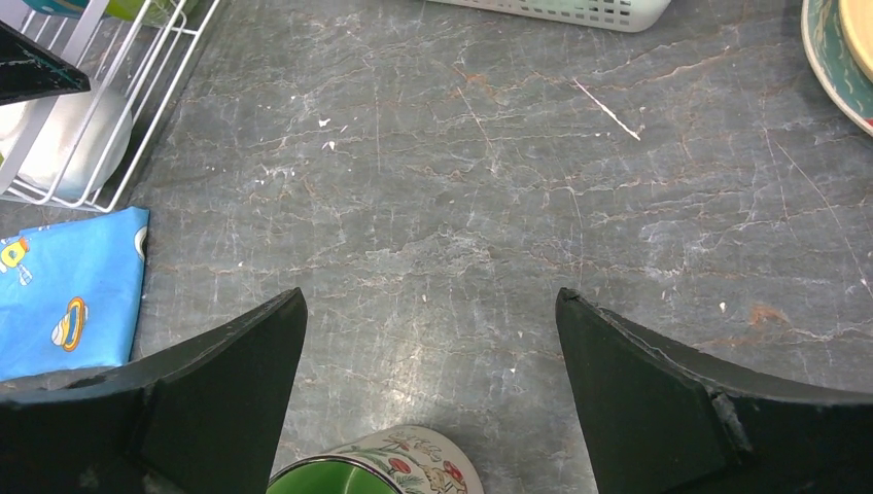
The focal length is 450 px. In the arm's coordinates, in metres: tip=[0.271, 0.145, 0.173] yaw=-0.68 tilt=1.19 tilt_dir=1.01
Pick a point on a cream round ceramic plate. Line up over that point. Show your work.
Cream round ceramic plate: at (846, 84)
Going straight down, the gripper lands at: (502, 337)
Error right in the picture ≈ 0.209 m
Error up in the picture ≈ 0.137 m
Picture right, in the arm's axes = (cos(yaw), sin(yaw)) = (cos(-0.68), sin(-0.68)) = (0.778, -0.629)
Picture up, in the arm's axes = (-sin(yaw), cos(yaw)) = (0.629, 0.778)
Move = error right × picture right + error up × picture up = 0.209 × (0.778, -0.629) + 0.137 × (0.629, 0.778) = (0.249, -0.025) m
Target = tip + move = (0.271, 0.145) + (0.249, -0.025) = (0.520, 0.120) m
Length of the move = √(0.249² + (-0.025)²) = 0.250 m
Lined up before moving (within 0.02 m)? 0.250 ≥ 0.02, so no
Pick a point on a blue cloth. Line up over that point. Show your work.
Blue cloth: at (71, 262)
Going straight down, the gripper lands at: (502, 337)
Error right in the picture ≈ -0.403 m
Error up in the picture ≈ 0.078 m
Picture right, in the arm's axes = (cos(yaw), sin(yaw)) = (cos(-0.68), sin(-0.68)) = (0.778, -0.629)
Picture up, in the arm's axes = (-sin(yaw), cos(yaw)) = (0.629, 0.778)
Move = error right × picture right + error up × picture up = -0.403 × (0.778, -0.629) + 0.078 × (0.629, 0.778) = (-0.264, 0.314) m
Target = tip + move = (0.271, 0.145) + (-0.264, 0.314) = (0.007, 0.459) m
Length of the move = √((-0.264)² + 0.314²) = 0.410 m
Lined up before moving (within 0.02 m)? 0.410 ≥ 0.02, so no
